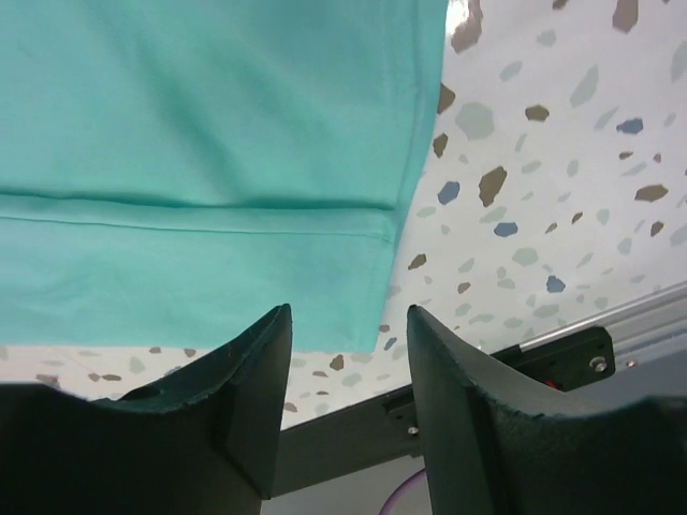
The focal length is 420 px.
[request] Figure out whether pixel (438, 137) or pixel (463, 482) is nearer the camera. Tell me briefly.
[reply] Pixel (463, 482) sits closer.
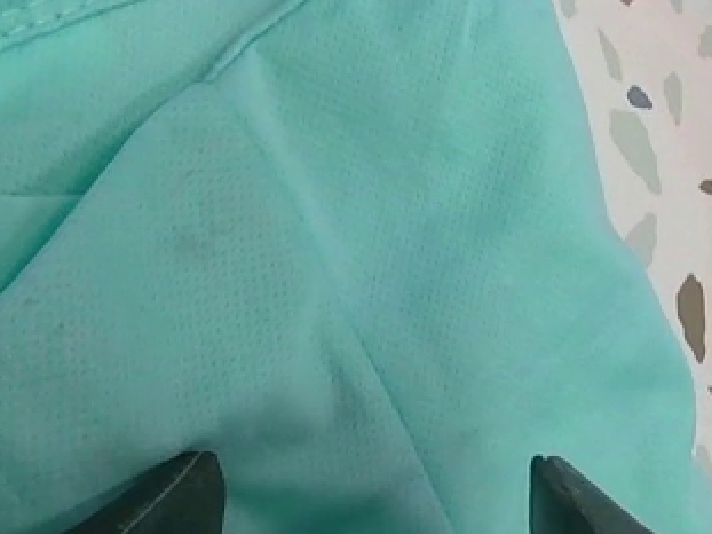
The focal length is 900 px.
[request] Figure out whether pixel (101, 17) or pixel (546, 120) is nearer the camera. Tell me briefly.
[reply] Pixel (101, 17) sits closer.
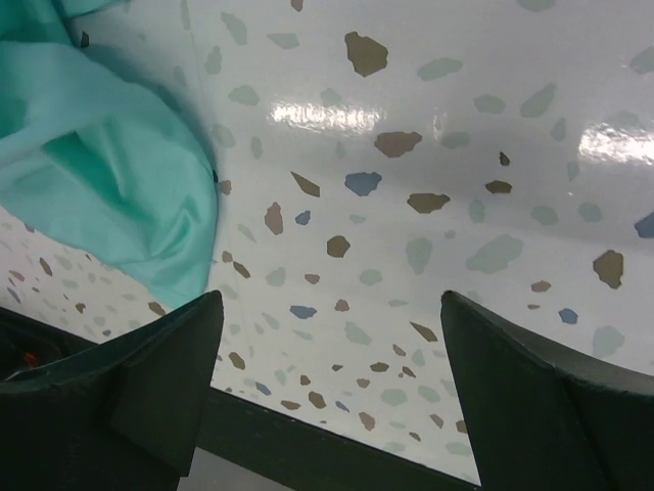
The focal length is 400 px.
[request] Figure out whether pixel (486, 84) or pixel (393, 171) is nearer the camera. Tell me briefly.
[reply] Pixel (486, 84) sits closer.
